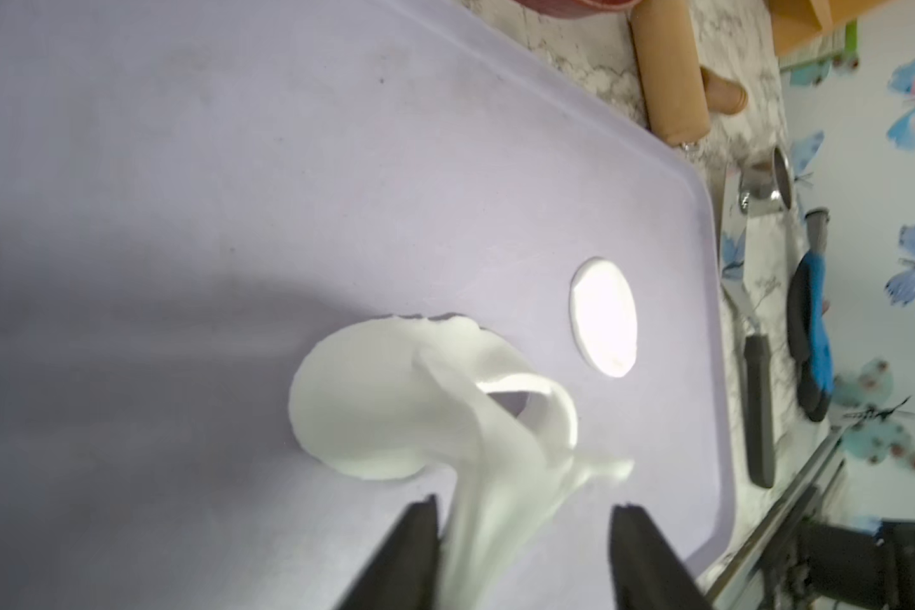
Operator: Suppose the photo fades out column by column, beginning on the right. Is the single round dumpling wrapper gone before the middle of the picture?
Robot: yes
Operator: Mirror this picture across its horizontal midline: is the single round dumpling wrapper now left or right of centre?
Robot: right
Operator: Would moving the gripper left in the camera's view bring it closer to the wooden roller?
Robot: no
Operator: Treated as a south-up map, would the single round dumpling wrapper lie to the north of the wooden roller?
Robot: yes
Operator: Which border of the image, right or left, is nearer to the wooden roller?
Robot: right
